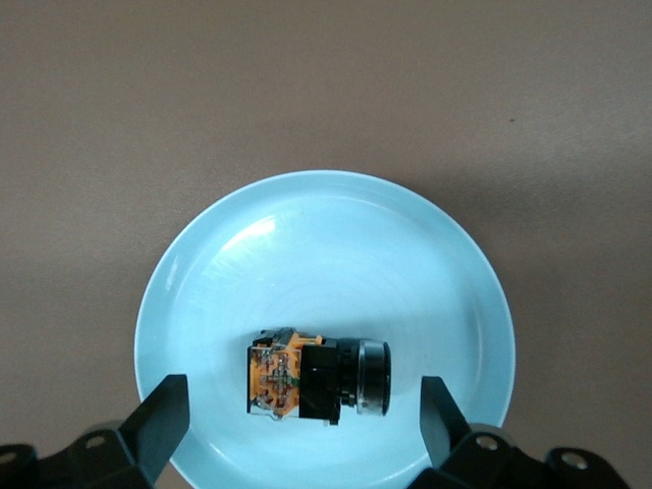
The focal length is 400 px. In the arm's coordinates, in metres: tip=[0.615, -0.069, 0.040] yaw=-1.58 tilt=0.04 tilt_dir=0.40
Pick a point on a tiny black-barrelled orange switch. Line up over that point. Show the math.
Tiny black-barrelled orange switch: pixel (317, 375)
Spot straight below the gripper: (307, 383)
Offset right in the picture ≈ 0.005 m
Offset up in the picture ≈ 0.003 m
Picture right, in the arm's axes = (cos(yaw), sin(yaw)) = (cos(-1.58), sin(-1.58)) = (-0.009, -1.000)
Picture up, in the arm's axes = (-sin(yaw), cos(yaw)) = (1.000, -0.009)
Move = offset right × picture right + offset up × picture up = 0.005 × (-0.009, -1.000) + 0.003 × (1.000, -0.009) = (0.003, -0.005) m
Target = tip + move = (0.615, -0.069) + (0.003, -0.005) = (0.618, -0.074) m
Length of the move = √(0.003² + (-0.005)²) = 0.006 m
Lined up before moving (within 0.02 m)? 0.006 < 0.02, so yes
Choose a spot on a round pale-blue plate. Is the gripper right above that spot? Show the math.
Round pale-blue plate: pixel (306, 235)
Spot straight below the gripper: (307, 383)
Offset right in the picture ≈ -0.001 m
Offset up in the picture ≈ 0.067 m
Picture right, in the arm's axes = (cos(yaw), sin(yaw)) = (cos(-1.58), sin(-1.58)) = (-0.009, -1.000)
Picture up, in the arm's axes = (-sin(yaw), cos(yaw)) = (1.000, -0.009)
Move = offset right × picture right + offset up × picture up = -0.001 × (-0.009, -1.000) + 0.067 × (1.000, -0.009) = (0.067, 0.000) m
Target = tip + move = (0.615, -0.069) + (0.067, 0.000) = (0.682, -0.069) m
Length of the move = √(0.067² + 0.000²) = 0.067 m
Lined up (within 0.02 m)? 0.067 ≥ 0.02, so no
